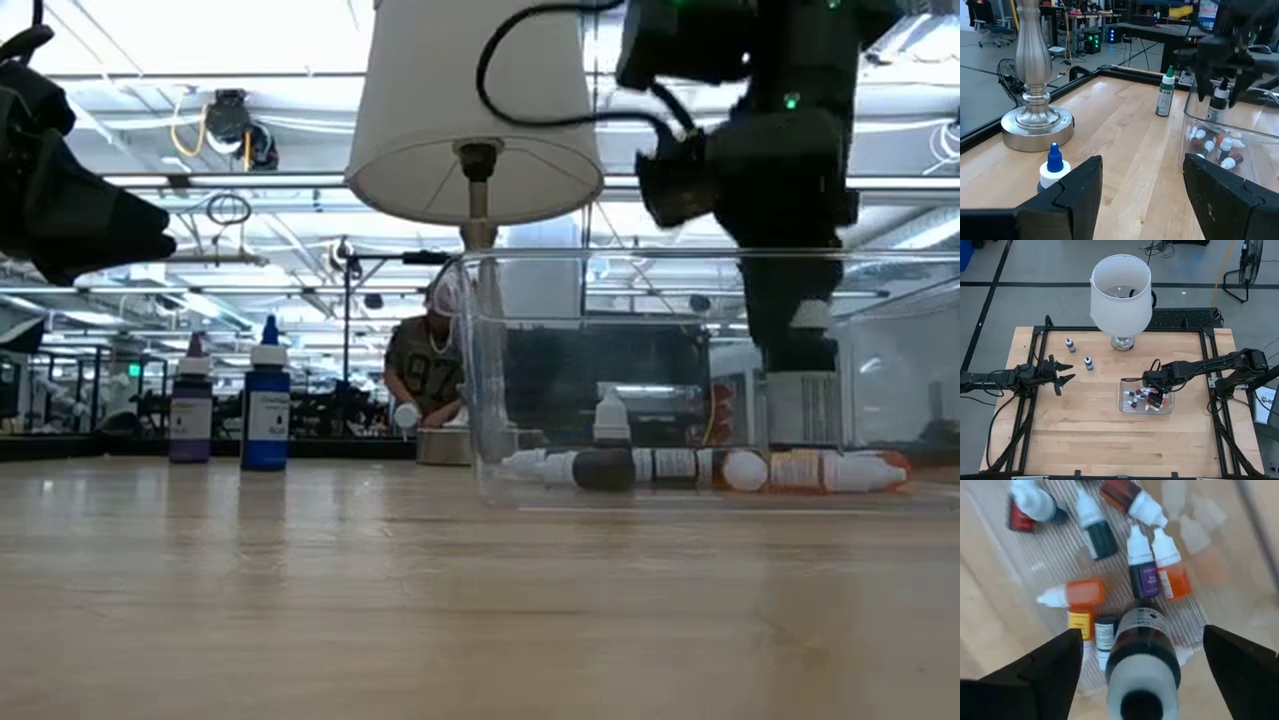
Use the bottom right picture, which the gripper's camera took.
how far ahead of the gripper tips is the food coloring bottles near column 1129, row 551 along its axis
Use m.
Measured along the approach axis, the fingertips are short of the food coloring bottles near column 1129, row 551 by 0.056 m.
